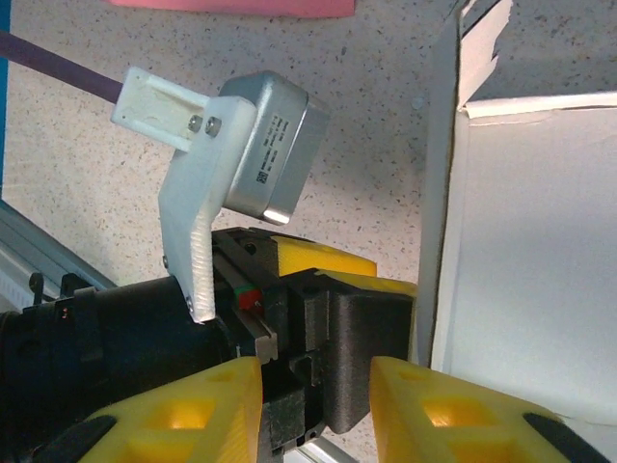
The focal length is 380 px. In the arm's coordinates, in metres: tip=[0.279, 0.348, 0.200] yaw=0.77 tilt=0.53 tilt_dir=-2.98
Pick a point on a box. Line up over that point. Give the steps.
Box: pixel (517, 298)
Going straight down, the gripper lands at: (363, 321)
Offset right in the picture ≈ 0.054 m
Offset up in the picture ≈ -0.032 m (measured parallel to the ground, though from here the point appears above the landing spot)
Picture right, in the arm's axes = (cos(yaw), sin(yaw)) = (cos(0.77), sin(0.77)) = (0.718, 0.696)
Picture up, in the arm's axes = (-sin(yaw), cos(yaw)) = (-0.696, 0.718)
Move = offset right × picture right + offset up × picture up = 0.054 × (0.718, 0.696) + (-0.032) × (-0.696, 0.718) = (0.061, 0.015) m
New position = tip + move = (0.279, 0.348) + (0.061, 0.015) = (0.340, 0.363) m
Length of the move = √(0.061² + 0.015²) = 0.063 m
Already lined up (within 0.02 m)? 0.063 ≥ 0.02, so no
